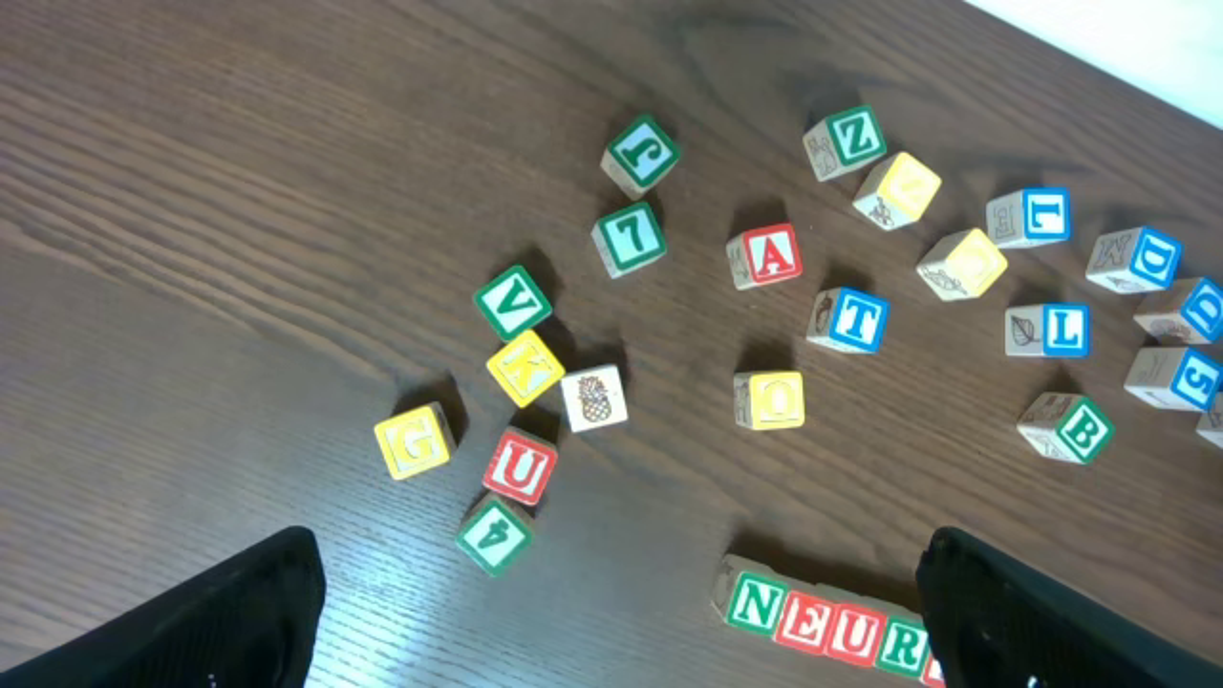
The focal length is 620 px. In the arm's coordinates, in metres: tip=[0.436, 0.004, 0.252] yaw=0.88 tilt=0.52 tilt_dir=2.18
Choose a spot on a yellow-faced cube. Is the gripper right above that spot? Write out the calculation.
Yellow-faced cube: pixel (524, 365)
Spot straight below the gripper: (543, 425)
Error right in the picture ≈ -0.012 m
Error up in the picture ≈ 0.033 m
Picture right, in the arm's axes = (cos(yaw), sin(yaw)) = (cos(0.88), sin(0.88)) = (0.637, 0.771)
Picture up, in the arm's axes = (-sin(yaw), cos(yaw)) = (-0.771, 0.637)
Move = error right × picture right + error up × picture up = -0.012 × (0.637, 0.771) + 0.033 × (-0.771, 0.637) = (-0.033, 0.012) m
Goal = tip + move = (0.436, 0.004) + (-0.033, 0.012) = (0.403, 0.016) m
Distance to move = √((-0.033)² + 0.012²) = 0.035 m
Lined up (within 0.02 m)? 0.035 ≥ 0.02, so no
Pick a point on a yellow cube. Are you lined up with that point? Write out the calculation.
Yellow cube: pixel (413, 436)
Spot straight below the gripper: (543, 425)
Error right in the picture ≈ -0.066 m
Error up in the picture ≈ -0.003 m
Picture right, in the arm's axes = (cos(yaw), sin(yaw)) = (cos(0.88), sin(0.88)) = (0.637, 0.771)
Picture up, in the arm's axes = (-sin(yaw), cos(yaw)) = (-0.771, 0.637)
Move = error right × picture right + error up × picture up = -0.066 × (0.637, 0.771) + (-0.003) × (-0.771, 0.637) = (-0.040, -0.053) m
Goal = tip + move = (0.436, 0.004) + (-0.040, -0.053) = (0.396, -0.049) m
Distance to move = √((-0.040)² + (-0.053)²) = 0.066 m
Lined up (within 0.02 m)? 0.066 ≥ 0.02, so no
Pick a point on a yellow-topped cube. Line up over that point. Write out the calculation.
Yellow-topped cube: pixel (902, 184)
Spot straight below the gripper: (543, 425)
Error right in the picture ≈ 0.198 m
Error up in the picture ≈ 0.138 m
Picture right, in the arm's axes = (cos(yaw), sin(yaw)) = (cos(0.88), sin(0.88)) = (0.637, 0.771)
Picture up, in the arm's axes = (-sin(yaw), cos(yaw)) = (-0.771, 0.637)
Move = error right × picture right + error up × picture up = 0.198 × (0.637, 0.771) + 0.138 × (-0.771, 0.637) = (0.020, 0.241) m
Goal = tip + move = (0.436, 0.004) + (0.020, 0.241) = (0.456, 0.245) m
Distance to move = √(0.020² + 0.241²) = 0.242 m
Lined up already (within 0.02 m)? 0.242 ≥ 0.02, so no
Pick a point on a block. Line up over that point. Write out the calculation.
Block: pixel (1136, 255)
Spot straight below the gripper: (543, 425)
Error right in the picture ≈ 0.348 m
Error up in the picture ≈ 0.103 m
Picture right, in the arm's axes = (cos(yaw), sin(yaw)) = (cos(0.88), sin(0.88)) = (0.637, 0.771)
Picture up, in the arm's axes = (-sin(yaw), cos(yaw)) = (-0.771, 0.637)
Move = error right × picture right + error up × picture up = 0.348 × (0.637, 0.771) + 0.103 × (-0.771, 0.637) = (0.142, 0.334) m
Goal = tip + move = (0.436, 0.004) + (0.142, 0.334) = (0.578, 0.338) m
Distance to move = √(0.142² + 0.334²) = 0.363 m
Lined up already (within 0.02 m)? 0.363 ≥ 0.02, so no
